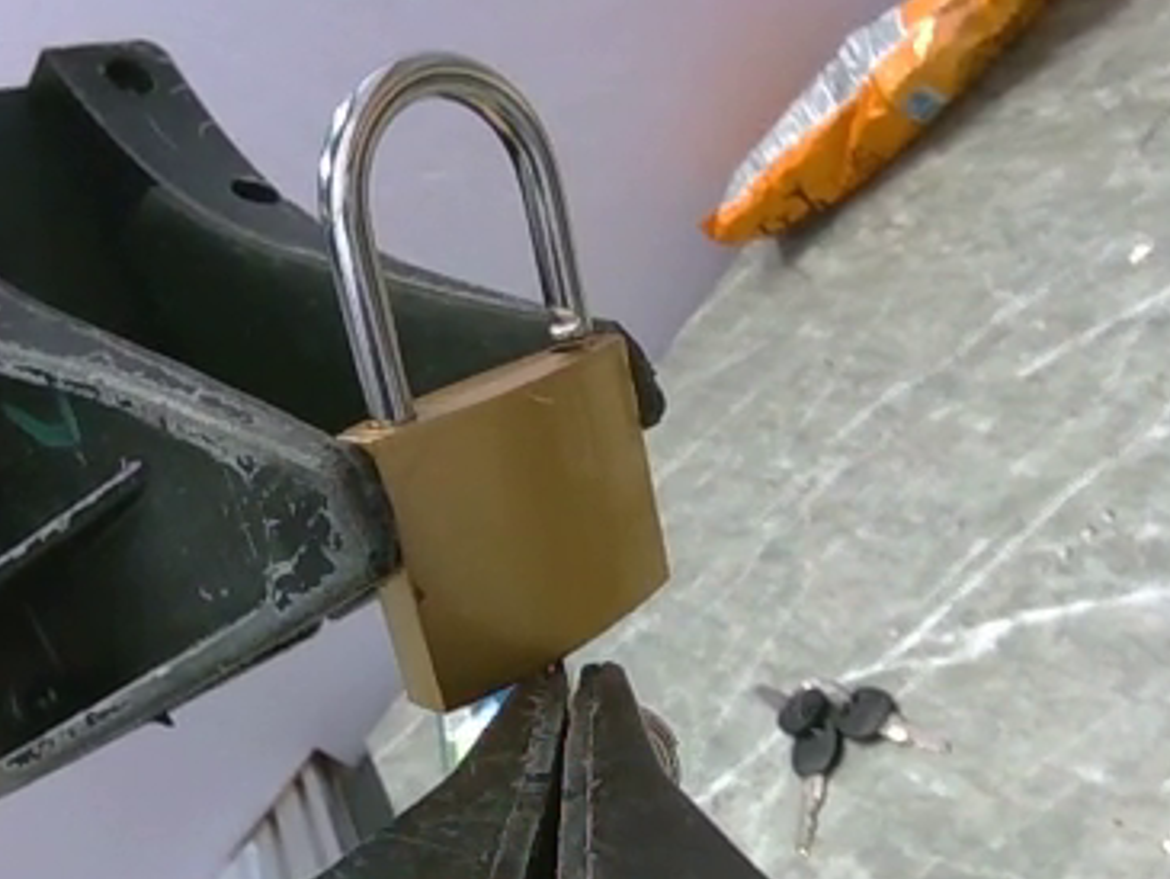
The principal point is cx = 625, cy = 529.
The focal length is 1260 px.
<question>What is the position of the key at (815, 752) in millimeters, measured from the camera along the axes x right, y down, z forward?</question>
<answer>(75, 86, 489)</answer>
<question>Please provide the camera-relative position of the padlock as an (x, y, z) triple in millimeters, using the convention x right, y down, z forward.</question>
<answer>(-11, -6, 131)</answer>
